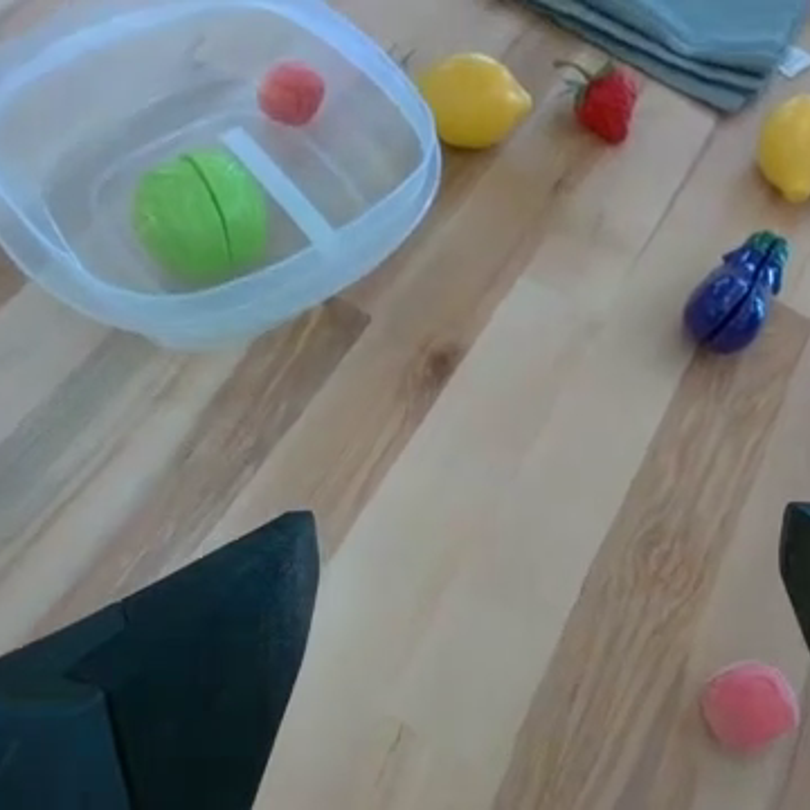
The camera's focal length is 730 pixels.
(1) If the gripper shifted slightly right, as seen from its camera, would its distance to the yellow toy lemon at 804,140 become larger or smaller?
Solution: smaller
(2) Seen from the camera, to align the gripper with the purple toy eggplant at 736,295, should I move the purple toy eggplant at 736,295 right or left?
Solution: left
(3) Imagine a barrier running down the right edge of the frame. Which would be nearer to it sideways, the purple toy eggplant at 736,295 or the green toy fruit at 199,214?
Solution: the purple toy eggplant
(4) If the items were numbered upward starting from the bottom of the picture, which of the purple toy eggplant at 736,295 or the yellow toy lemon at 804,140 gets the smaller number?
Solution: the purple toy eggplant
